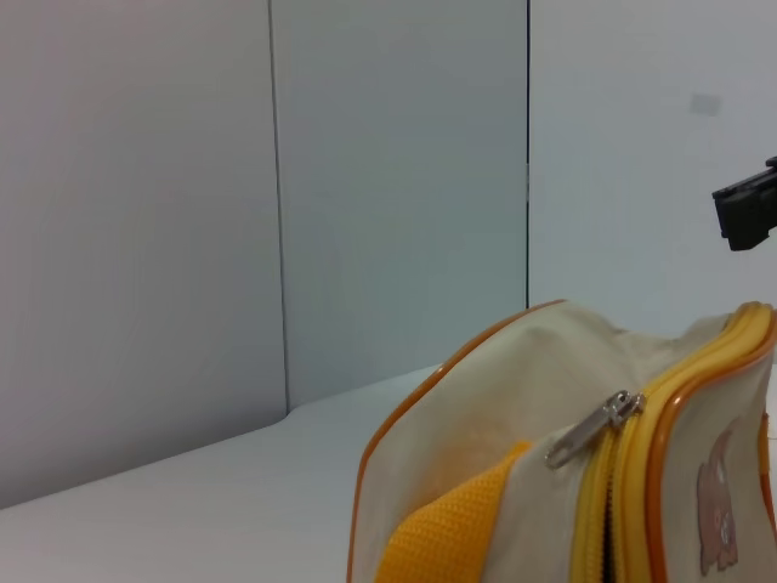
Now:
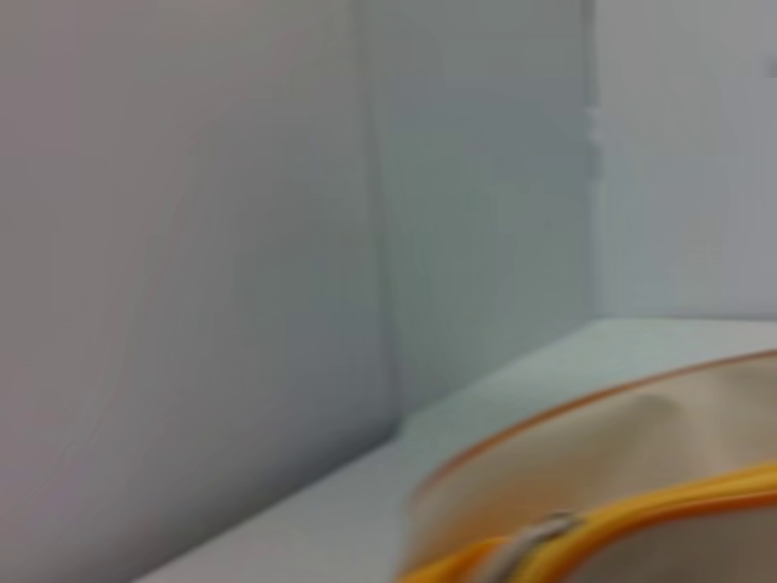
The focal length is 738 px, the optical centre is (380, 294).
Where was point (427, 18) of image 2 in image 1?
[352, 19]
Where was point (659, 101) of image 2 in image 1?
[592, 128]
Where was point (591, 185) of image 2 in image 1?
[523, 205]
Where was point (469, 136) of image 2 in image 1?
[389, 139]
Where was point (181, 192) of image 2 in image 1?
[56, 148]
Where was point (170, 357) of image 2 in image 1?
[26, 308]
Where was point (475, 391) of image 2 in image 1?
[371, 388]
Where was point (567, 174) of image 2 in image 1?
[497, 191]
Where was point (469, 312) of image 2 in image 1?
[374, 311]
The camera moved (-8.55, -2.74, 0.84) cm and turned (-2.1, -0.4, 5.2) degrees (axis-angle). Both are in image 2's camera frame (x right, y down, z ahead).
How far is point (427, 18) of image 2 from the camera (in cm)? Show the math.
In image 1: (352, 19)
Lens distortion: small
Without the rotation = (352, 19) rotated by (2.1, 0.4, -5.2) degrees = (330, -9)
Shift in x = 330 − 427 = -97 px
Pixels from centre = 330 − 380 = -50 px
Depth = (focal length × move right − pixels from centre × move ahead) / shift = (738 × (-8.55) − (-50) × 0.84) / (-97) = (-6309.9 − (-42)) / (-97) = -6267.9 / (-97) = 64.6 cm
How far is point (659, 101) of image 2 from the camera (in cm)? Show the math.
In image 1: (592, 128)
Lens distortion: small
Without the rotation = (592, 128) rotated by (2.1, 0.4, -5.2) degrees = (582, 80)
Shift in x = 582 − 659 = -77 px
Pixels from centre = 582 − 380 = 202 px
Depth = (focal length × move right − pixels from centre × move ahead) / shift = (738 × (-8.55) − 202 × 0.84) / (-77) = (-6309.9 − 169.68) / (-77) = -6479.58 / (-77) = 84.2 cm
